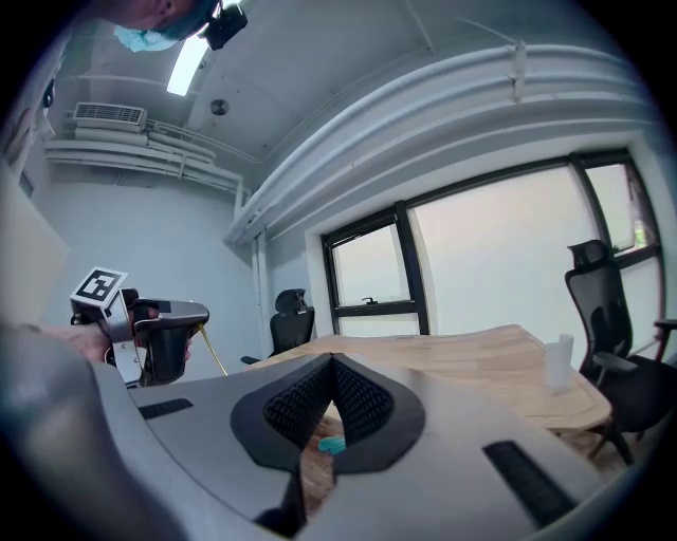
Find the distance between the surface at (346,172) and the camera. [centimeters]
110.6 centimeters.

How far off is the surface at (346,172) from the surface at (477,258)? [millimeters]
1179 millimeters.

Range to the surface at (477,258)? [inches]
37.9 inches.

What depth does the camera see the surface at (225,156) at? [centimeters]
157.0 centimeters.

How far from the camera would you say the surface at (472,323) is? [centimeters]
96.4 centimeters.

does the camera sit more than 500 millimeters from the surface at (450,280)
Yes.

